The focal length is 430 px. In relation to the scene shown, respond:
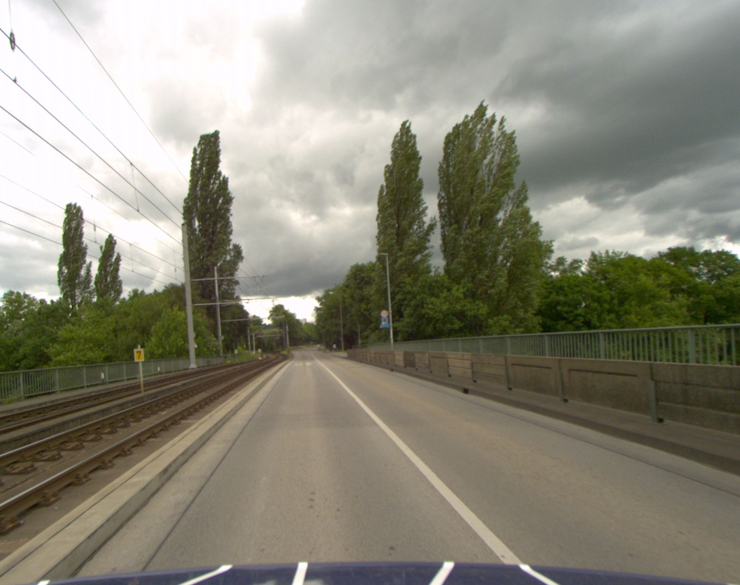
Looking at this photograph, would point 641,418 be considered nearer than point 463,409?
Yes

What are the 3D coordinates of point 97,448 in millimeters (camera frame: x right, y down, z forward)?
(-4830, 2734, 6736)

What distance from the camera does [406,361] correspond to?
20.3 metres

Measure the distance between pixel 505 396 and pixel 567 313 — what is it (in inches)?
2152

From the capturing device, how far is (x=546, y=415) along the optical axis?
8.15 m

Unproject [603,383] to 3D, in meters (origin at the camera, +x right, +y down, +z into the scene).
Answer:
(3.57, 1.46, 7.26)

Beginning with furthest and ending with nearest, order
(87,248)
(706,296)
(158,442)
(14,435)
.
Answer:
(706,296)
(87,248)
(14,435)
(158,442)

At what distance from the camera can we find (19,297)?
6938cm

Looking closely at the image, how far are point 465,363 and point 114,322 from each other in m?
47.1

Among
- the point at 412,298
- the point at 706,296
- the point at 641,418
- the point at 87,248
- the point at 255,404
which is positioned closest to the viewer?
the point at 641,418

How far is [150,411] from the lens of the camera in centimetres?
1074

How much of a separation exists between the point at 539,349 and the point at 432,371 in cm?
375

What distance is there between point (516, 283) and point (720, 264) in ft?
138

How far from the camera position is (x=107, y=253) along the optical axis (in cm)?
6697

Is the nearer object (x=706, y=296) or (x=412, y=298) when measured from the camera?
(x=412, y=298)

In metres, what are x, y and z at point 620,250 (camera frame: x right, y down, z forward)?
(33.97, -5.26, 67.44)

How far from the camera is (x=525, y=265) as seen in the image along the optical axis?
154 ft

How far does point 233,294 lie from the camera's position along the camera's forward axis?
2222 inches

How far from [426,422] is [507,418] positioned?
155 cm

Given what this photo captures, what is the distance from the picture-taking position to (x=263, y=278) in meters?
34.6

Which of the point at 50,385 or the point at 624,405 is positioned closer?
the point at 624,405

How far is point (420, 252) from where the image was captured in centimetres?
5246

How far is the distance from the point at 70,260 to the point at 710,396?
6697cm
